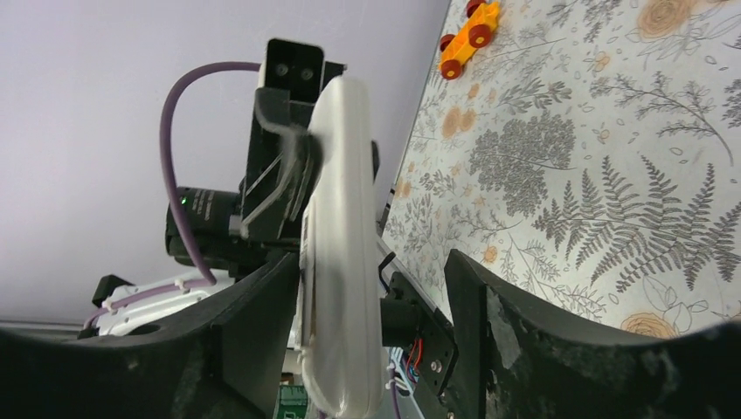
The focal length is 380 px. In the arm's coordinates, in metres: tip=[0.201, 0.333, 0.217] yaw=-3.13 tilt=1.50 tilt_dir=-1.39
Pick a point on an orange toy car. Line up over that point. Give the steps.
Orange toy car: at (459, 45)
Spot straight below the gripper: (372, 260)
Gap right in the picture ≈ -0.131 m (as if seen from straight overhead; perspective puts the point's pixel right of the landing spot)
Gap up in the picture ≈ 0.382 m
Picture right, in the arm's axes = (cos(yaw), sin(yaw)) = (cos(-3.13), sin(-3.13)) = (-1.000, -0.012)
Picture up, in the arm's axes = (-sin(yaw), cos(yaw)) = (0.012, -1.000)
Move = gap right × picture right + gap up × picture up = -0.131 × (-1.000, -0.012) + 0.382 × (0.012, -1.000) = (0.136, -0.380) m
New position = tip + move = (0.201, 0.333) + (0.136, -0.380) = (0.337, -0.047) m
Length of the move = √(0.136² + (-0.380)²) = 0.404 m
Lined up before moving (within 0.02 m)? 0.404 ≥ 0.02, so no
